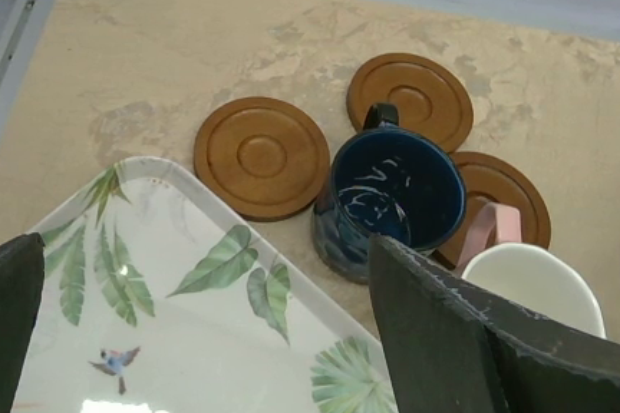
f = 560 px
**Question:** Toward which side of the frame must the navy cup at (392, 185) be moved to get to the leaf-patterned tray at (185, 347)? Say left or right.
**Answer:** Left

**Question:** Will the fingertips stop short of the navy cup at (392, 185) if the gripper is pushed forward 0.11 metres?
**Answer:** Yes

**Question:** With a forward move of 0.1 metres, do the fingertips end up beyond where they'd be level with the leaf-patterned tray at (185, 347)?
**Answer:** Yes

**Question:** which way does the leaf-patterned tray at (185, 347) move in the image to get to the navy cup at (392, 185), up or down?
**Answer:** Up

